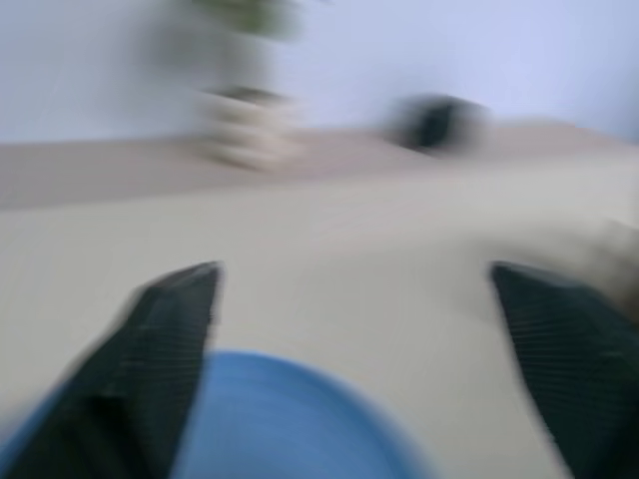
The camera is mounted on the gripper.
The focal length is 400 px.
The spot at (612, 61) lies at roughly 832 millimeters from the camera.
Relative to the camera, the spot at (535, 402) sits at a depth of 82 millimeters.
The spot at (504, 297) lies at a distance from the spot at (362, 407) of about 122 millimeters.
